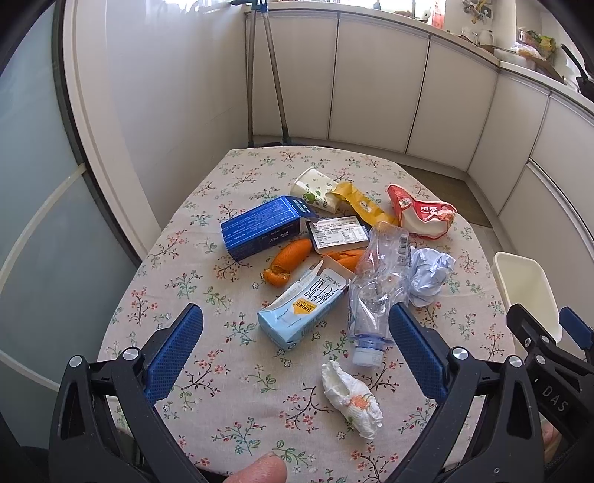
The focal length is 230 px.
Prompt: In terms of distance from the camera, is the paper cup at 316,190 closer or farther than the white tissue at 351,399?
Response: farther

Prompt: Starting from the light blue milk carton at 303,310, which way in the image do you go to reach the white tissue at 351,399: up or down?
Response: down

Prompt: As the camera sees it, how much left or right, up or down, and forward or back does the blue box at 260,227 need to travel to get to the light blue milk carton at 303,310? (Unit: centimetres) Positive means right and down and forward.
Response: (+5.7, +9.7, -6.4)

